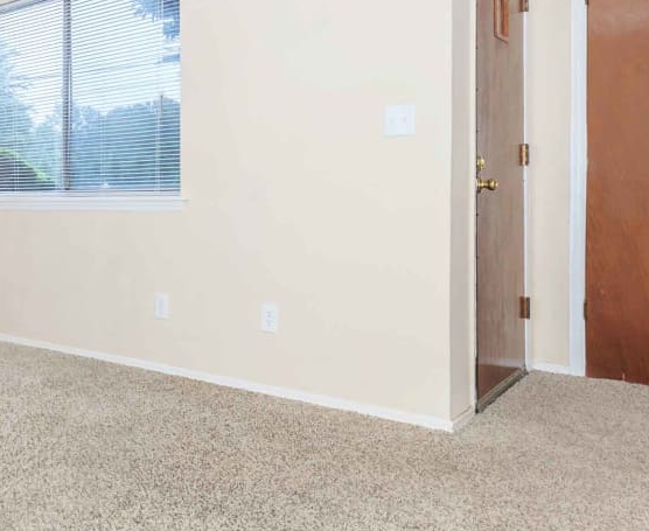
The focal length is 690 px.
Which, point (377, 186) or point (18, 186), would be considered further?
point (18, 186)

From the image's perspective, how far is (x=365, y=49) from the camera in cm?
261

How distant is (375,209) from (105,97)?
1664 millimetres

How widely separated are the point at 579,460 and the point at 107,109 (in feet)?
8.50

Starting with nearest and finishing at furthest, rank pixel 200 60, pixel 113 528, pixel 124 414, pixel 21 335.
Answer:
pixel 113 528
pixel 124 414
pixel 200 60
pixel 21 335

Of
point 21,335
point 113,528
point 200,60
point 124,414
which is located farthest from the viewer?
point 21,335

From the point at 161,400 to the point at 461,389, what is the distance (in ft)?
3.78

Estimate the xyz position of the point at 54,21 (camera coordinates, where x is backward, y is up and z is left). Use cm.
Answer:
(-355, 136, 150)

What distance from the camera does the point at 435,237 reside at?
2.55m

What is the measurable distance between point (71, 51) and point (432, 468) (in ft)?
9.08

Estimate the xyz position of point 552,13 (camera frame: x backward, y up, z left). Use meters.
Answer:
(-3.34, 1.17, -1.03)

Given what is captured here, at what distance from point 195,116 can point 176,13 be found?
0.53 meters

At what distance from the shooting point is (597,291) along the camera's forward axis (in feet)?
11.0

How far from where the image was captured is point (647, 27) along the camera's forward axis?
316cm

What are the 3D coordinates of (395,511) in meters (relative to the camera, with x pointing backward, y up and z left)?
(-1.88, -0.63, -0.17)

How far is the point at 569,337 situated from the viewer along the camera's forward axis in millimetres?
3442

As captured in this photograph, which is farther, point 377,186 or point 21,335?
point 21,335

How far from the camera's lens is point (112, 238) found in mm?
3344

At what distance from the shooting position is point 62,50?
139 inches

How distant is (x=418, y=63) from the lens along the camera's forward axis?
2519 millimetres

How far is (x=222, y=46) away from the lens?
295cm

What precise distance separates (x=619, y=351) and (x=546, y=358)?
0.31 metres

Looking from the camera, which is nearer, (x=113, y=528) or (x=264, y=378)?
(x=113, y=528)
